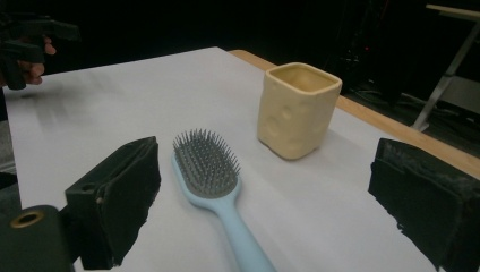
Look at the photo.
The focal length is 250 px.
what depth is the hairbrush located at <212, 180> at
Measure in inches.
11.0 inches
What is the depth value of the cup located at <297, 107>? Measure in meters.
0.298 meters
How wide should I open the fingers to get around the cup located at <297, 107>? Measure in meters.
0.099 meters
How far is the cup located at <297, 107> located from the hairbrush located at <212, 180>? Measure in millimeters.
134 millimeters
